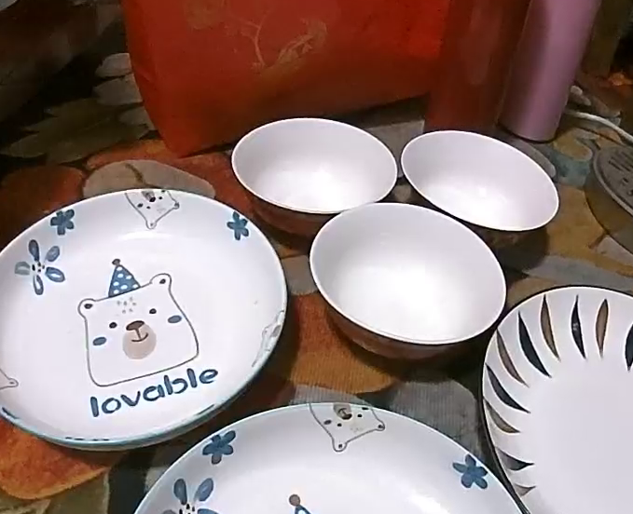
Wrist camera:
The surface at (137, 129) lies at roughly 50.3 cm from the camera.
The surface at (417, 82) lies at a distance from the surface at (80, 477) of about 41.9 cm.
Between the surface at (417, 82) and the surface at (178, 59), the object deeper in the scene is the surface at (417, 82).
